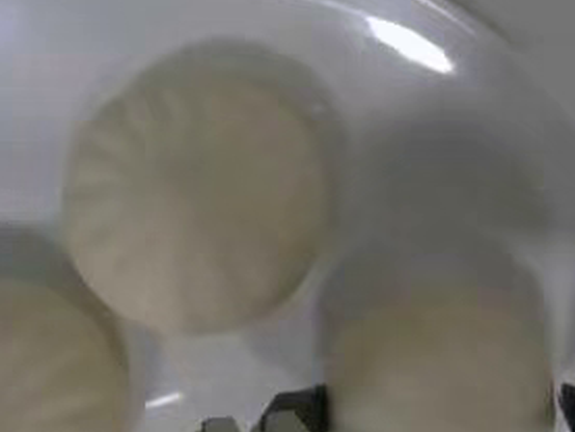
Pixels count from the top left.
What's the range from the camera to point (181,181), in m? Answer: It's roughly 0.220 m from the lens.
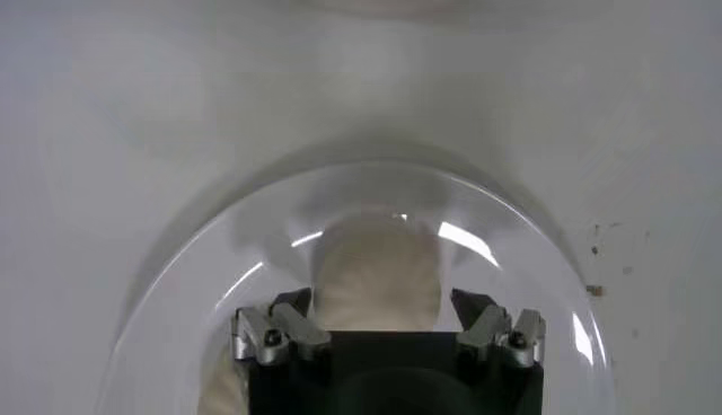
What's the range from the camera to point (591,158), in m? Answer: It's roughly 0.271 m from the lens.
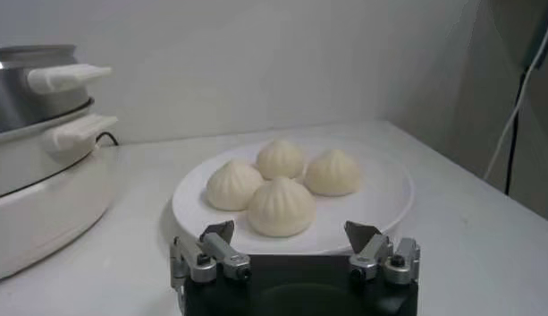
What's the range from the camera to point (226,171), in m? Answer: It's roughly 0.380 m from the lens.
